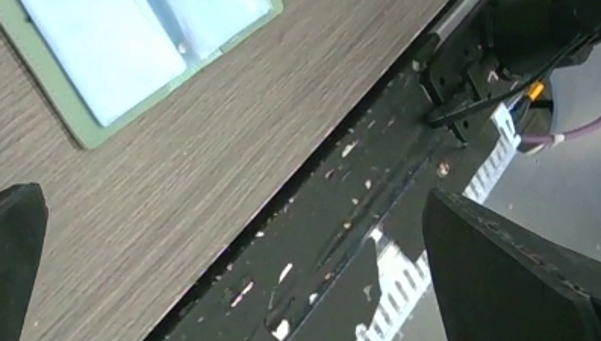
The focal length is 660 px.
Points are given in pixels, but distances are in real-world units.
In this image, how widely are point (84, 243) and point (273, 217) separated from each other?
11.9 cm

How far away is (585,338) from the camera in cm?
8.5

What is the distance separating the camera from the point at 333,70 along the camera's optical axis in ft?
1.422

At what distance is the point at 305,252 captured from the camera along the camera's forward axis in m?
0.412

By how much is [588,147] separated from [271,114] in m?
0.373

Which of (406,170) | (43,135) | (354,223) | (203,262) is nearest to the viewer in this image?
(43,135)

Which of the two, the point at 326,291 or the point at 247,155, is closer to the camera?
the point at 247,155

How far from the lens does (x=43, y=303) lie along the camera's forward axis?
307mm

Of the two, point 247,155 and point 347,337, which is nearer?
point 247,155

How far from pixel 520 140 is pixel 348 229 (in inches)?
8.28

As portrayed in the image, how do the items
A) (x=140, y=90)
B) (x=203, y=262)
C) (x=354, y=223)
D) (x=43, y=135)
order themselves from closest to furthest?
(x=43, y=135) → (x=140, y=90) → (x=203, y=262) → (x=354, y=223)

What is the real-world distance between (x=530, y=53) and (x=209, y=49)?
0.266 meters

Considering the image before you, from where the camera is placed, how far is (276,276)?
0.397 metres

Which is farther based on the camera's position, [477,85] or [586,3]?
[477,85]

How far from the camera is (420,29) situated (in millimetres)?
493

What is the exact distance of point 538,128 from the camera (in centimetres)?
58.1

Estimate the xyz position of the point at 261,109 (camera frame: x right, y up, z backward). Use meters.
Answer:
(-0.025, 0.037, -0.394)

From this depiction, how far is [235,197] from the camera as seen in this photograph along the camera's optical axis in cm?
38.0

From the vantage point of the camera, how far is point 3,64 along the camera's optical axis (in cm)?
29.6

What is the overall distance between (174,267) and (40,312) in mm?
74

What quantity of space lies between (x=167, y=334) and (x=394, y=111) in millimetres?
223

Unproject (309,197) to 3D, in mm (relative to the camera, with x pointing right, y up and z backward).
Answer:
(5, -16, -416)

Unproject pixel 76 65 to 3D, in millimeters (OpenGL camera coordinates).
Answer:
(-111, 52, -313)
